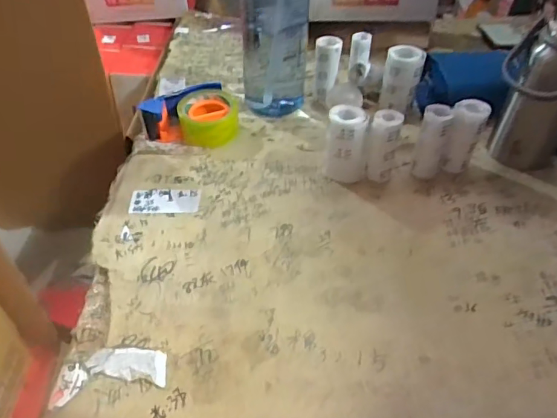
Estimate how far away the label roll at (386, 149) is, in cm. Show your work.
Opposite edges: (389, 108), (372, 181)
True span ≈ 10.8 cm
Apparent span = √((389 − 372)² + (181 − 108)²) = 75 px
Focal length ≈ 460 px
Distance = focal length × true span ÷ apparent span = 460 × 10.8 ÷ 75 = 66.2 cm
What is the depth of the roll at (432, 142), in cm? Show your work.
Opposite edges: (441, 104), (421, 179)
True span ≈ 11.4 cm
Apparent span = √((441 − 421)² + (179 − 104)²) = 78 px
Distance = focal length × true span ÷ apparent span = 460 × 11.4 ÷ 78 = 67.2 cm
